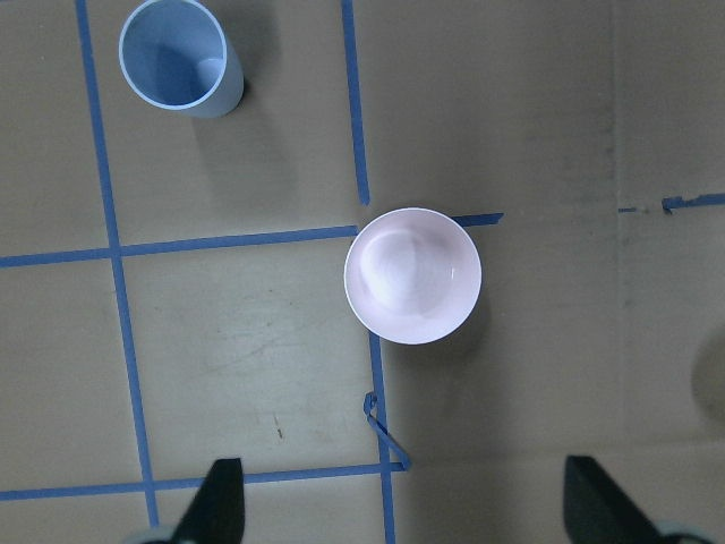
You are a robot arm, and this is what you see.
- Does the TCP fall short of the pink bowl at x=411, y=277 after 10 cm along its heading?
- yes
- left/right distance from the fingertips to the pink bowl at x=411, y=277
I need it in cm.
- It comes to 3 cm to the right.
